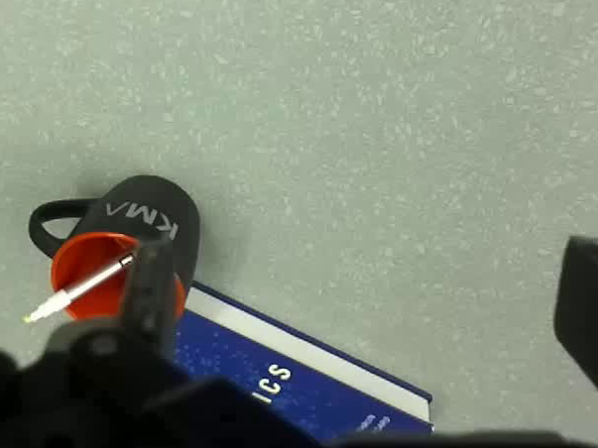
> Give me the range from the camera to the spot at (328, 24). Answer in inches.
about 17.1in
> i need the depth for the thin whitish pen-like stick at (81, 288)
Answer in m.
about 0.464m
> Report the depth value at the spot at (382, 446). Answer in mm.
about 100mm
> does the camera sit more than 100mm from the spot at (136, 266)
yes
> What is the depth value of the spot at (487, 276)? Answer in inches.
about 20.6in
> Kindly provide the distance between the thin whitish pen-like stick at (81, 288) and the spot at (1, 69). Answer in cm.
about 16.0cm
